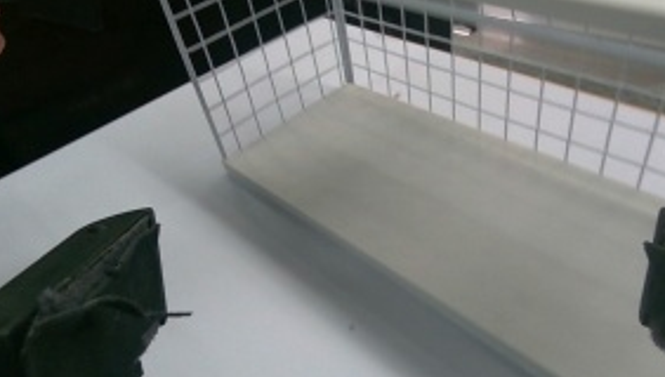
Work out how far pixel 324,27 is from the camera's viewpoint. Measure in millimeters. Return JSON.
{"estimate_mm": 647}

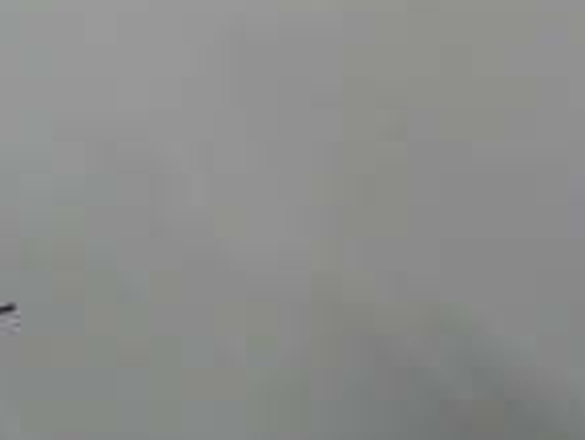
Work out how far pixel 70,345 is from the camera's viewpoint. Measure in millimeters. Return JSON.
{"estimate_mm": 149}

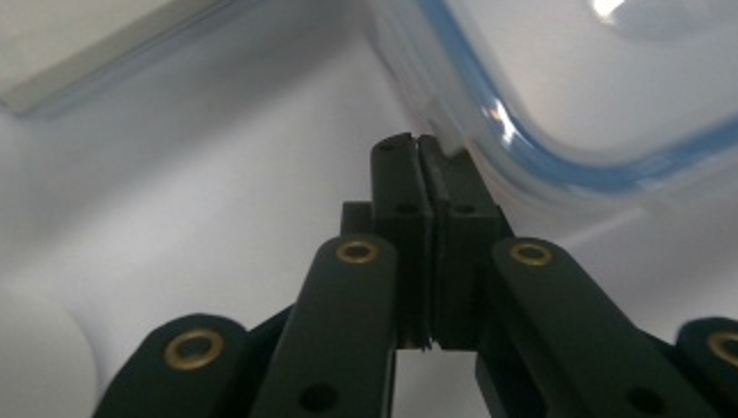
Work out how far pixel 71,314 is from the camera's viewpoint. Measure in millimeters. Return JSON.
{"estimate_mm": 138}

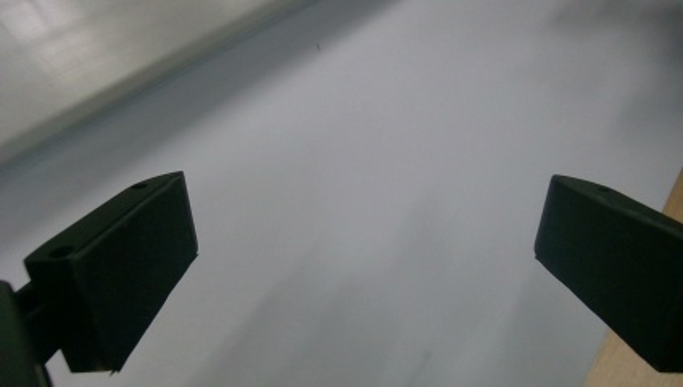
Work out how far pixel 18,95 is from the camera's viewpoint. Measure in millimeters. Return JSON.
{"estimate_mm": 172}

